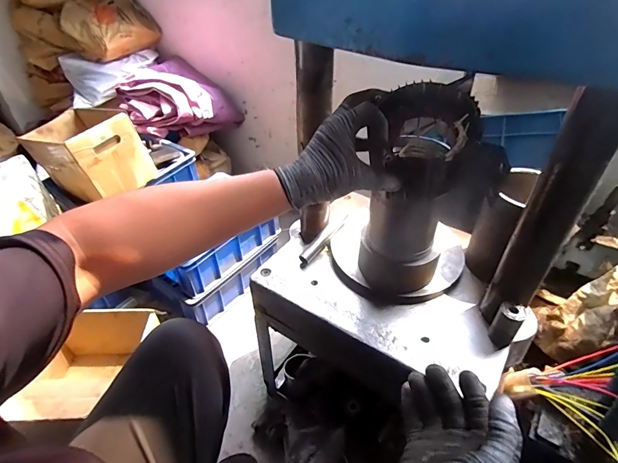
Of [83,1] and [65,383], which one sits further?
[83,1]

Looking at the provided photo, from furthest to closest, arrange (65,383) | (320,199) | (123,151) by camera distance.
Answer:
(123,151) > (65,383) > (320,199)

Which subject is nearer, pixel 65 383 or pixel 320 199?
pixel 320 199

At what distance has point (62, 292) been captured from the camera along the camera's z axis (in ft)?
1.09

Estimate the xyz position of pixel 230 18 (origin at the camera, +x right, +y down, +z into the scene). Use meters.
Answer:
(-0.287, -0.784, 1.363)

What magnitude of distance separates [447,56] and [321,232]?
1.453 ft

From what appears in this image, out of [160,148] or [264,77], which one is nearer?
[160,148]

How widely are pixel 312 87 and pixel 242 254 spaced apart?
2.250 feet

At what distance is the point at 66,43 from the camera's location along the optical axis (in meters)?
1.49

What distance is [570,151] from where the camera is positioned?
451 millimetres

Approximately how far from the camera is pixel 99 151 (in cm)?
96.6

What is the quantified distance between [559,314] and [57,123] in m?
1.42

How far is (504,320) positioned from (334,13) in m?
0.52

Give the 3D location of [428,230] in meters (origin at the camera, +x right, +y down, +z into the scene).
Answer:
(0.198, -0.001, 0.616)

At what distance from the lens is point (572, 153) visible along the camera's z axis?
45.1 centimetres

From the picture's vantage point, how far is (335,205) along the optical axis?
0.93 m

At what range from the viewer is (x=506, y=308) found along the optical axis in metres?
0.58

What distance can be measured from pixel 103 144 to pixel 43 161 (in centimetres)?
21.2

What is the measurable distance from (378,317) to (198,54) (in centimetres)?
137.4

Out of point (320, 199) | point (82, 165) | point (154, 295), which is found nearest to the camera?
point (320, 199)

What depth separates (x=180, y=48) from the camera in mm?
1554

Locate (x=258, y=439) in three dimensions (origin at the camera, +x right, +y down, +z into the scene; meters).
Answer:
(-0.124, 0.506, 0.902)

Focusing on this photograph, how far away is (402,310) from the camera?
67.2 centimetres
